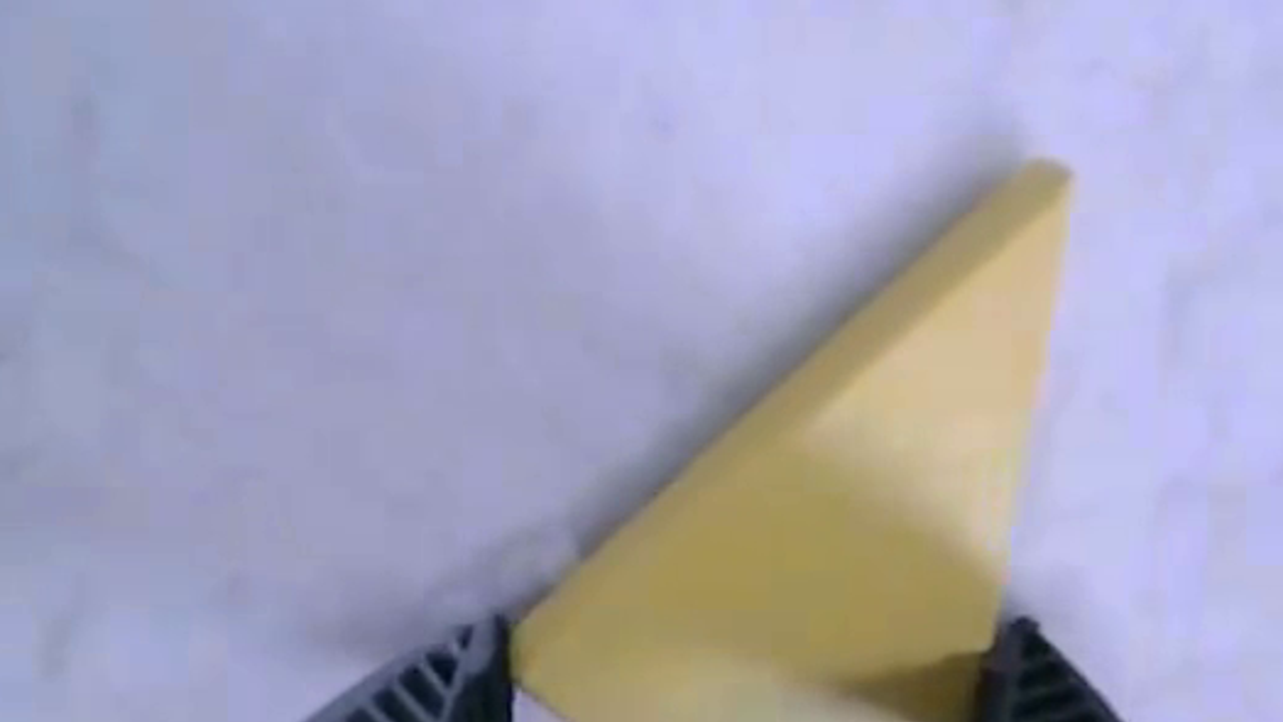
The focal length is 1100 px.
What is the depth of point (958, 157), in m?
0.101
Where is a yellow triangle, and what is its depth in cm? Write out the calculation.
Pixel: (767, 644)
Endpoints: (632, 519), (1000, 584)
Apparent span = √((1000 − 632)² + (584 − 519)²) = 374 px
Real span ≈ 3.8 cm
Depth = focal length × real span ÷ apparent span = 1100 × 3.8 ÷ 374 = 11.2 cm
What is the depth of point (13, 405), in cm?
11.3
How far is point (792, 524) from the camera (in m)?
0.110
